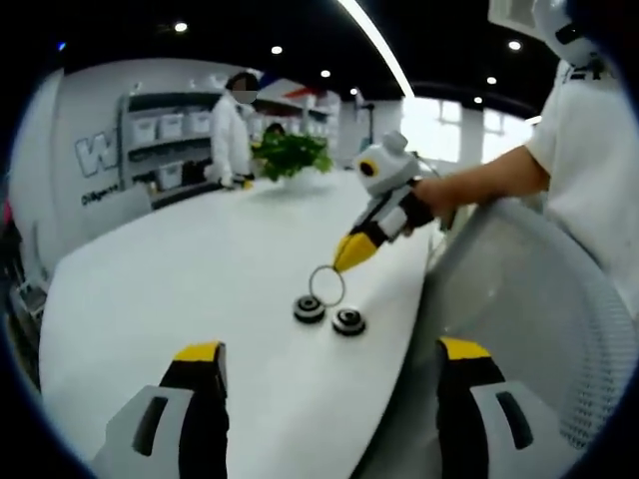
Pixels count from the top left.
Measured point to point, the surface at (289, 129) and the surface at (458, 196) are 3.6 m apart.
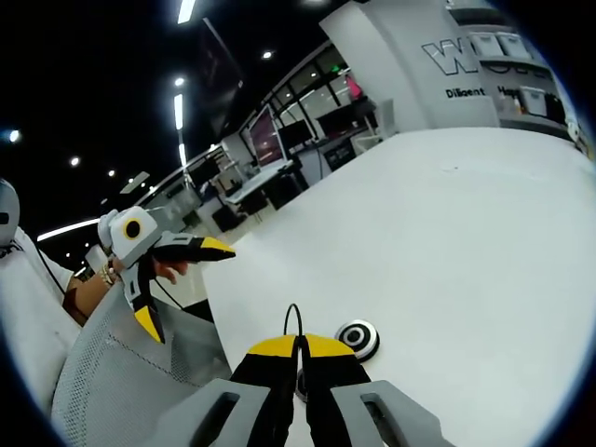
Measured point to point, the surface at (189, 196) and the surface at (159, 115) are 2.5 m apart.
